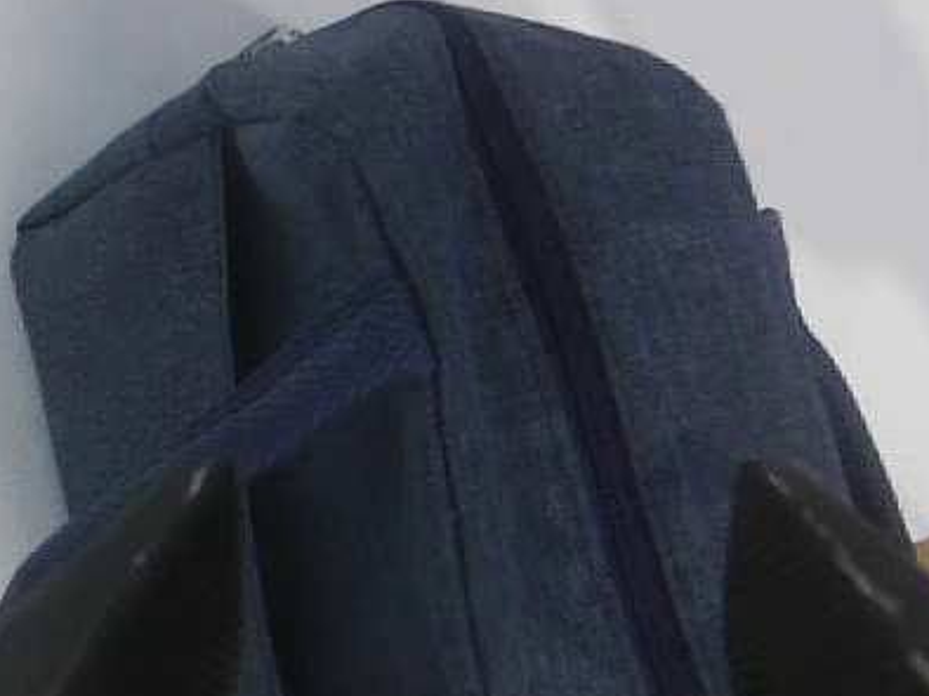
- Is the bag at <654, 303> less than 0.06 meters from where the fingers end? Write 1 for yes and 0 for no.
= 0
